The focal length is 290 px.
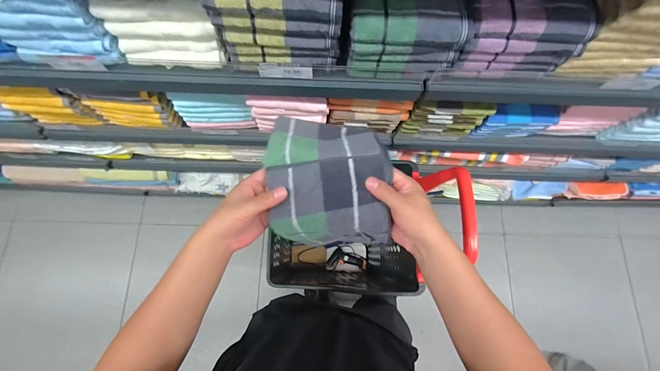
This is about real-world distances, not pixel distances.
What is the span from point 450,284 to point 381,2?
1.407 ft

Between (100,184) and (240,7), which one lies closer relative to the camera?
(240,7)

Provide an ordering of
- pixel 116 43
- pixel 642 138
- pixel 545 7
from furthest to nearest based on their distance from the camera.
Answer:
pixel 642 138 → pixel 116 43 → pixel 545 7

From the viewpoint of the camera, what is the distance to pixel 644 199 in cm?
148.7

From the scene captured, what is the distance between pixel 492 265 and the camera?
162.0 centimetres

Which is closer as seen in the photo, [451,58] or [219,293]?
[451,58]

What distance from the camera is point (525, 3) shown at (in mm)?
456

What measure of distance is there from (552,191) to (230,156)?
153.6cm

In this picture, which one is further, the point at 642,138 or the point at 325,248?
the point at 325,248

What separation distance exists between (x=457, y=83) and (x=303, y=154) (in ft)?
1.27

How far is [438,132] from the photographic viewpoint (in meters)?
0.82

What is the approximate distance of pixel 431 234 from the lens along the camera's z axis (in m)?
0.37

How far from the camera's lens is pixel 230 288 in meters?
1.45

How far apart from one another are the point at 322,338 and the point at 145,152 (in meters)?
1.03

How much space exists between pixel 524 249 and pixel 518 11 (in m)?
1.46

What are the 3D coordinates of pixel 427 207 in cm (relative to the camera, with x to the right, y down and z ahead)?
(12.6, 2.9, 37.0)

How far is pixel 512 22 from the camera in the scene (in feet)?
1.48

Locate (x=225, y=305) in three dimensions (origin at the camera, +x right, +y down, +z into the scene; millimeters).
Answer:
(-518, 590, 1423)

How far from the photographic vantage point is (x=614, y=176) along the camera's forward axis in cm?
124.5

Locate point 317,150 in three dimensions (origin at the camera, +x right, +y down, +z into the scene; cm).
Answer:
(-1.8, -5.1, 41.5)

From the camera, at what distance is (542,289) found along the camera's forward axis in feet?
4.89

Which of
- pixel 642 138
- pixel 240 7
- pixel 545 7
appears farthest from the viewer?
pixel 642 138

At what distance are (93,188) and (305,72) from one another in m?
1.58
